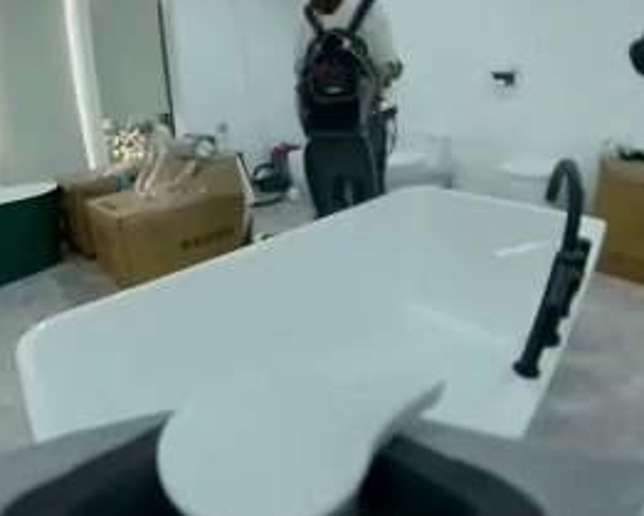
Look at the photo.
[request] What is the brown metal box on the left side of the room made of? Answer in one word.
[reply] Cardboard
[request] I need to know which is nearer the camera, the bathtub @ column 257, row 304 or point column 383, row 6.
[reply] The bathtub @ column 257, row 304.
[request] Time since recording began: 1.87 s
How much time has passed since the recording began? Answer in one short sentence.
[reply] 1.87 s have passed since the recording began.
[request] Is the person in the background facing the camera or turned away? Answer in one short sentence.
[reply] The person is turned away from the camera.
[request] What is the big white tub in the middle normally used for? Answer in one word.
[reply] Bathing
